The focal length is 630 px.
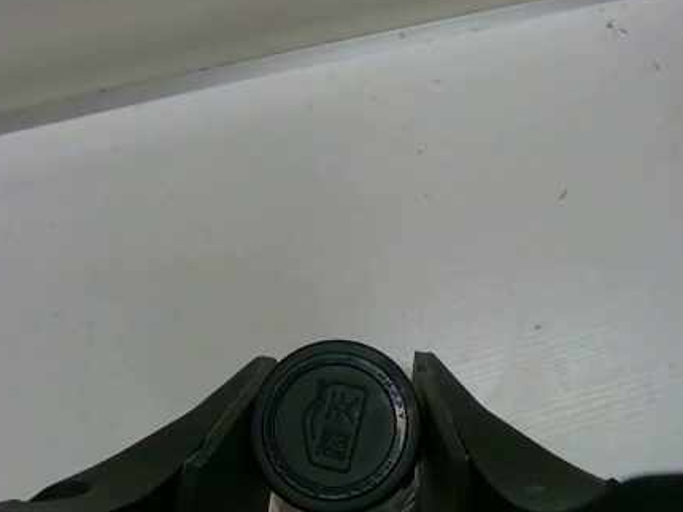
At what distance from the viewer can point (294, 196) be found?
0.41 m

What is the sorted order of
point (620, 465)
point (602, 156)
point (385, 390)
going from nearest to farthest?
point (385, 390) → point (620, 465) → point (602, 156)

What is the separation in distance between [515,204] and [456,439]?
0.33 metres

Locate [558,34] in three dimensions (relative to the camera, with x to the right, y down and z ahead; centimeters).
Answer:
(15.4, -15.7, 44.2)

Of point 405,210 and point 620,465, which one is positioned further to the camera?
point 405,210

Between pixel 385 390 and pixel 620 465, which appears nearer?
pixel 385 390

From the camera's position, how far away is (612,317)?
36.2 cm

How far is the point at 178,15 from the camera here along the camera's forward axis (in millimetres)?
423

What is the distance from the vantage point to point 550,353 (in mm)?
356

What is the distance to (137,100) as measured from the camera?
450 millimetres

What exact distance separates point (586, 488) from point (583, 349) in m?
0.31

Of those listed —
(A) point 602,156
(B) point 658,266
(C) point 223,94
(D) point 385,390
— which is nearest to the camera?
(D) point 385,390

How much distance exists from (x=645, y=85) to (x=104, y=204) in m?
0.37

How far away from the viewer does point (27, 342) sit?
0.39m

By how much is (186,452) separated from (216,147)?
361 mm

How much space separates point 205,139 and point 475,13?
213mm

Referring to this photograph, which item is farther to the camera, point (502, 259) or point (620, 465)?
point (502, 259)

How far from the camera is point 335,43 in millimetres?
454

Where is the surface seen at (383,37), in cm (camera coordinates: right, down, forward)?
(3.0, -15.5, 45.2)

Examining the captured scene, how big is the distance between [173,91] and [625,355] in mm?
345

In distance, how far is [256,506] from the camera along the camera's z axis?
0.374ft

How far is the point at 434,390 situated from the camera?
0.372ft

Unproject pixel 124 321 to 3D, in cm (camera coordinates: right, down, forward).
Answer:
(-13.3, 4.1, 38.7)
